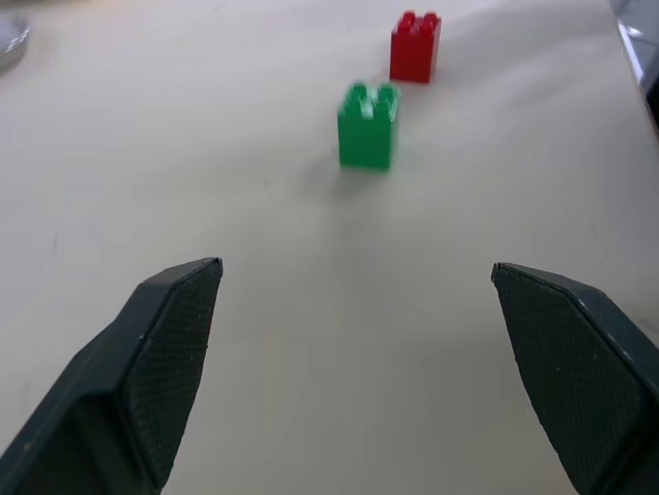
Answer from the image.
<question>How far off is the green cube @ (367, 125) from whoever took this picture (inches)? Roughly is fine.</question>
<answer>about 9 inches</answer>
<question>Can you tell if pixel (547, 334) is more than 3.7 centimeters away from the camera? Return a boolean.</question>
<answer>true</answer>
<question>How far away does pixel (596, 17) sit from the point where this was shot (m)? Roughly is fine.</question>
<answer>about 0.36 meters</answer>
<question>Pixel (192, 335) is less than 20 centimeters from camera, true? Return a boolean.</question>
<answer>true</answer>
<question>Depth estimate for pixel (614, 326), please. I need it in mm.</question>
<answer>about 67 millimeters</answer>
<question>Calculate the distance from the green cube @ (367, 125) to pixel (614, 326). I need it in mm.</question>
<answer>about 188 millimeters</answer>
